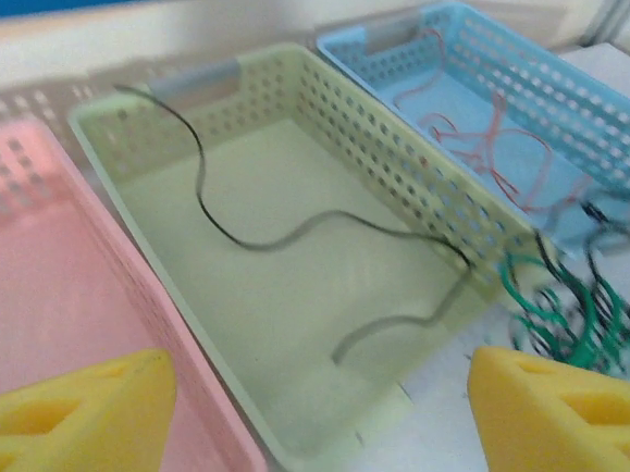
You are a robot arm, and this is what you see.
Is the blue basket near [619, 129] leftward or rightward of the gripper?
right
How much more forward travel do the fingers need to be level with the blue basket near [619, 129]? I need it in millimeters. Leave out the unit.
323
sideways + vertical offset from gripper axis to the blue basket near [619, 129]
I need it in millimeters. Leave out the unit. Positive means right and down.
281, 32
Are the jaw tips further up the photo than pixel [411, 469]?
yes
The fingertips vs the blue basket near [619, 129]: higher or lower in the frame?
lower
